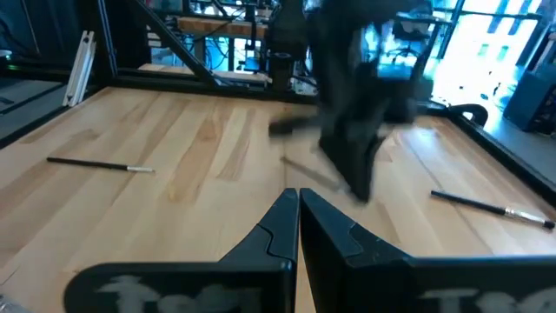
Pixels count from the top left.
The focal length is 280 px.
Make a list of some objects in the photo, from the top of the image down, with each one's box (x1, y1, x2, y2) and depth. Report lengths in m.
1. wooden workbench: [178, 17, 268, 40]; 1.456 m
2. white metal bracket: [63, 30, 96, 107]; 0.508 m
3. wooden workbench: [138, 63, 269, 83]; 0.650 m
4. wooden workbench: [0, 88, 556, 313]; 0.341 m

